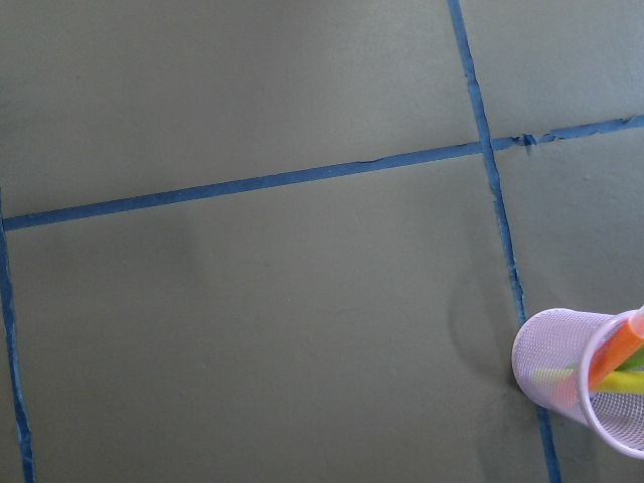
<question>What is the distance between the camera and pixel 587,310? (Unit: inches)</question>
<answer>The depth of pixel 587,310 is 15.2 inches.</answer>
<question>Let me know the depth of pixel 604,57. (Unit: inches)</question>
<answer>Seen from the camera, pixel 604,57 lies at a depth of 16.1 inches.</answer>
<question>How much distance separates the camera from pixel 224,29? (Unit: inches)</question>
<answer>From the viewpoint of this photo, pixel 224,29 is 15.4 inches away.</answer>
